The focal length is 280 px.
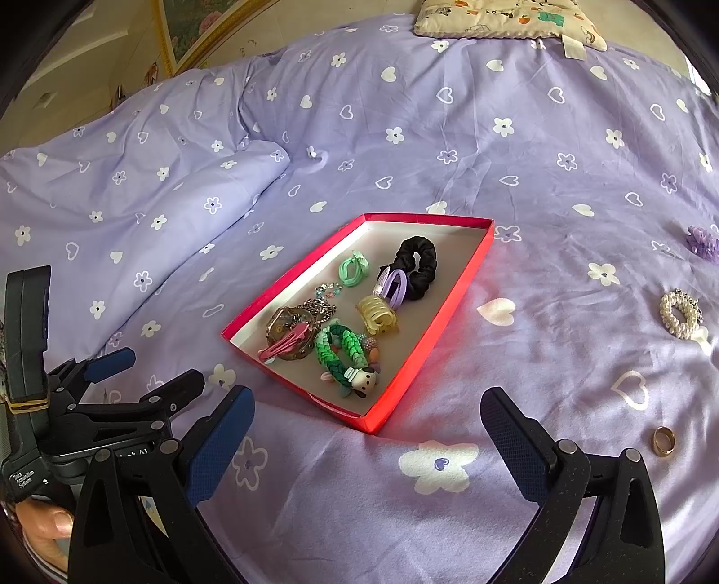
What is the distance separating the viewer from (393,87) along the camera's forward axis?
1.522ft

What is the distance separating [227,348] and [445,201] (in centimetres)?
40.5

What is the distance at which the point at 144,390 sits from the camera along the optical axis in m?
0.284

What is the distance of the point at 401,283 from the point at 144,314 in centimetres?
50.6

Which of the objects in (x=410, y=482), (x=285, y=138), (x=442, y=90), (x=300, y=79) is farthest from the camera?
(x=285, y=138)

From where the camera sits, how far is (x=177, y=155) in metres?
0.590

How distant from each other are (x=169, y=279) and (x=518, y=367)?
631mm

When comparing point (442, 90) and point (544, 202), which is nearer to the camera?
point (544, 202)

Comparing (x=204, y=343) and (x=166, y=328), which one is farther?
(x=166, y=328)

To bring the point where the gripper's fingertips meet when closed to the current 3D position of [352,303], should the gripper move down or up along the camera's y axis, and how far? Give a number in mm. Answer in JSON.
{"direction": "up", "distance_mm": 42}

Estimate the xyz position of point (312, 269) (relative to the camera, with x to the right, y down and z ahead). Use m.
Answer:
(-0.072, -0.054, 0.375)

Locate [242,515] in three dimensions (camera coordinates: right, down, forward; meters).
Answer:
(-0.086, 0.145, 0.139)

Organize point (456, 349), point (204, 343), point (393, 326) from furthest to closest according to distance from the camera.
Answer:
1. point (204, 343)
2. point (393, 326)
3. point (456, 349)

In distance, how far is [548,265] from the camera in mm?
257

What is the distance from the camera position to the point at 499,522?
0.097 meters

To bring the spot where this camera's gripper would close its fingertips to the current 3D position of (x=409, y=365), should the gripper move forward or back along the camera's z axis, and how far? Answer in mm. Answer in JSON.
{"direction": "forward", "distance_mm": 57}

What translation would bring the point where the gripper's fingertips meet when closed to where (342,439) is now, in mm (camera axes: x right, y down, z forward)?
(-15, 47, 33)

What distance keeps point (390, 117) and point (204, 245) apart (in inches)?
20.85

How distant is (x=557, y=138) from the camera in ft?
1.198

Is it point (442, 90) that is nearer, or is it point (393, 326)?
point (393, 326)

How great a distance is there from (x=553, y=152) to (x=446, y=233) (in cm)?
32.2

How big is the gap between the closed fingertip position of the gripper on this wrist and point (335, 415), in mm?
69

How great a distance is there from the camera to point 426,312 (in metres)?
0.259

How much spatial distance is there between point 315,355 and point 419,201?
1.119 feet

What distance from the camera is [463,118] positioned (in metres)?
0.443

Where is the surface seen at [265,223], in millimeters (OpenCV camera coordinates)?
(-220, -187, 565)

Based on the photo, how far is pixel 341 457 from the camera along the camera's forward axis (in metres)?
0.152
